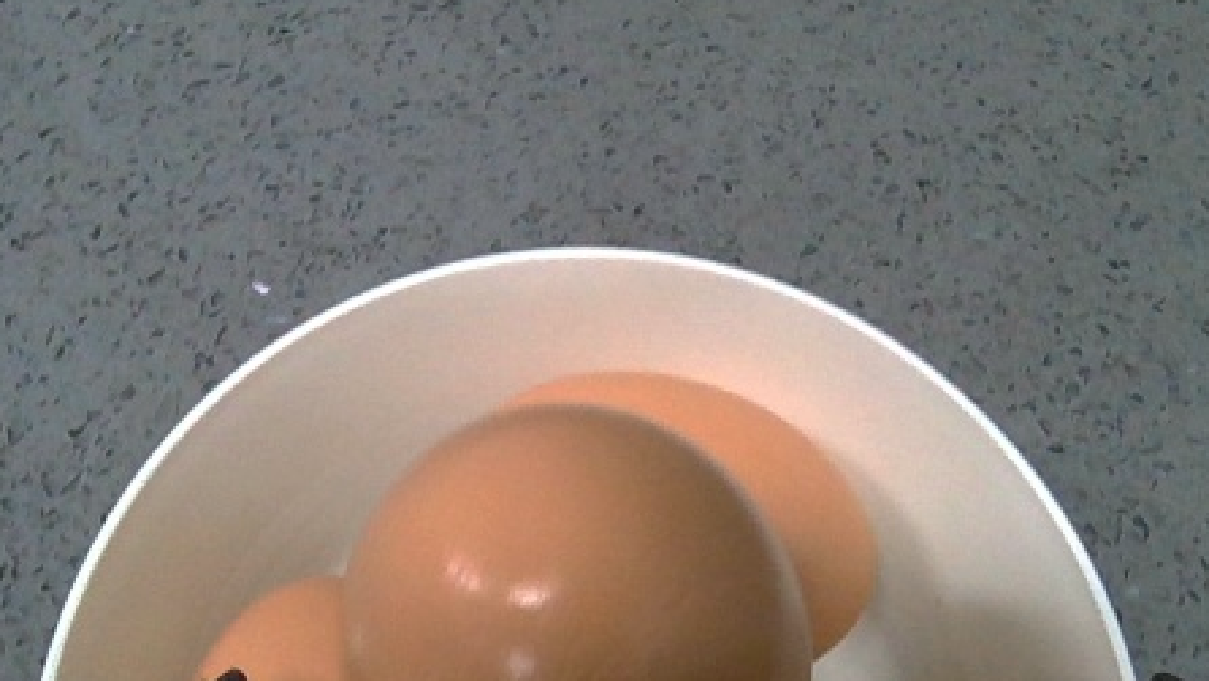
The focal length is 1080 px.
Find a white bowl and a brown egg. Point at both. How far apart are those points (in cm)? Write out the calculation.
White bowl: pixel (985, 636), depth ≈ 12.6 cm
Brown egg: pixel (576, 676), depth ≈ 8.0 cm
Gap in the image plane ≈ 4.8 cm
Depth gap = 12.6 − 8.0 = 4.6 cm
Straight-line distance = √(gap in the image plane² + depth gap²) = √(4.8² + 4.6²) = 6.6 cm
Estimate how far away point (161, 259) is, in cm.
19.2
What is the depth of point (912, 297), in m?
0.19
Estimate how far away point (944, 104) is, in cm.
21.2
